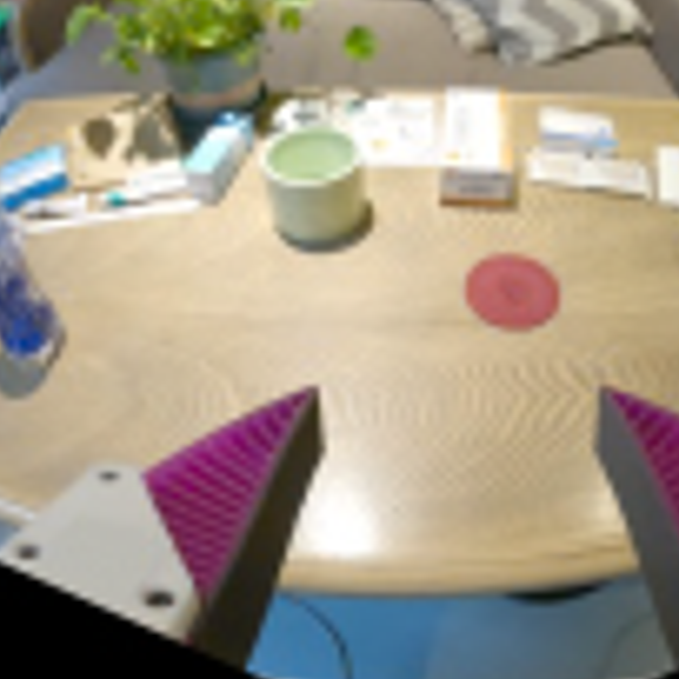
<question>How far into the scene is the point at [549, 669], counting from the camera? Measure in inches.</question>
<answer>Around 35.5in.</answer>
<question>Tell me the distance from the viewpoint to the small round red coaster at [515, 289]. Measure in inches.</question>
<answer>Around 20.8in.</answer>
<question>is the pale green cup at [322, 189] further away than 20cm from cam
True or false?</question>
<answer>True.</answer>
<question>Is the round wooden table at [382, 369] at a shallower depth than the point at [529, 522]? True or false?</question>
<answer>False.</answer>
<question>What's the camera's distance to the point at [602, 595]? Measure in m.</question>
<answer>Around 0.968m.</answer>
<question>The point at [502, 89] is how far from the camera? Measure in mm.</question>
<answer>Around 1112mm.</answer>
